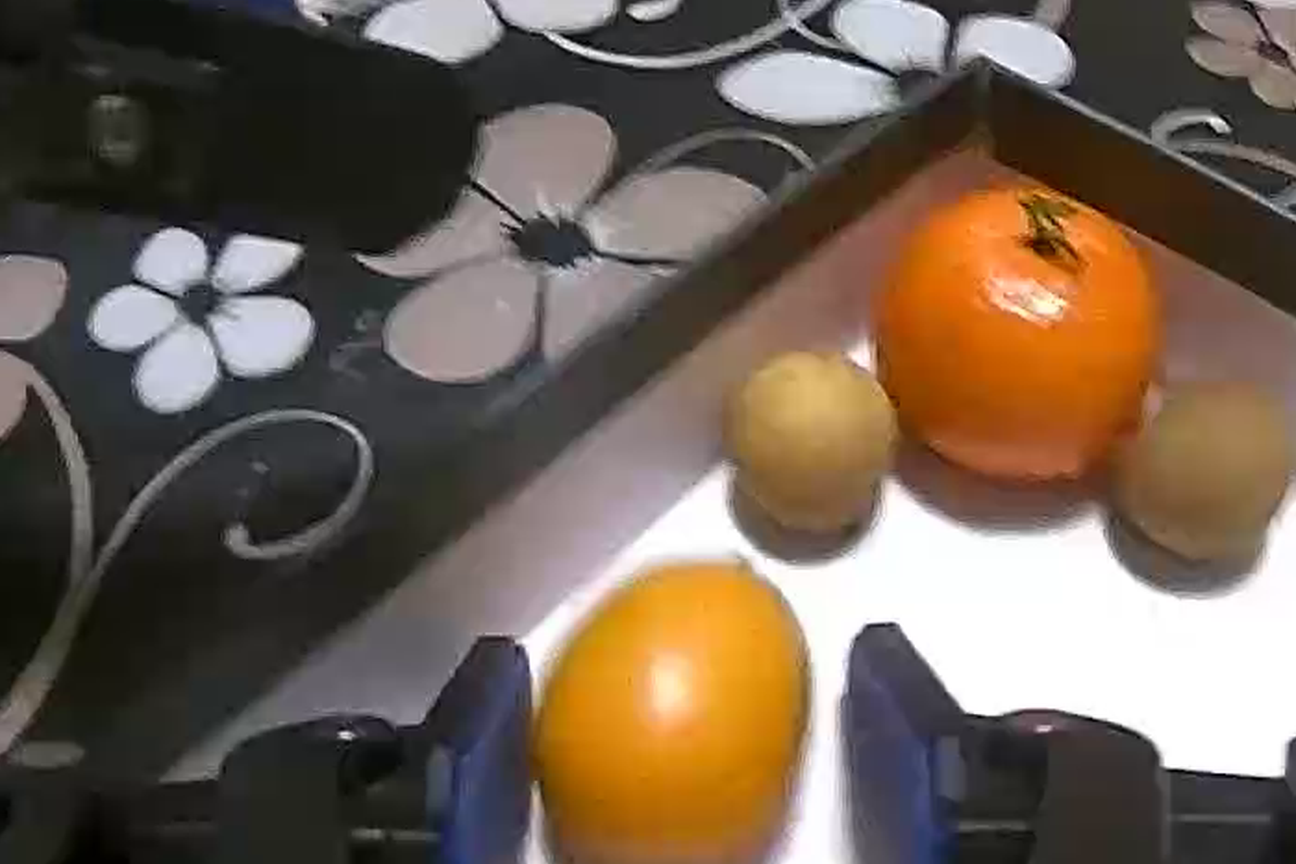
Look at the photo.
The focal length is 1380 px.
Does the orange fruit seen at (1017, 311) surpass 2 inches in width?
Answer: No
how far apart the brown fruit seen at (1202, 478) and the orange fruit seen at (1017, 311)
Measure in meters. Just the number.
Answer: 0.034
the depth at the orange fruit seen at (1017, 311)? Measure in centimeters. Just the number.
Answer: 17.9
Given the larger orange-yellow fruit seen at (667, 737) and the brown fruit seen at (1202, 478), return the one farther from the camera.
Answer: brown fruit
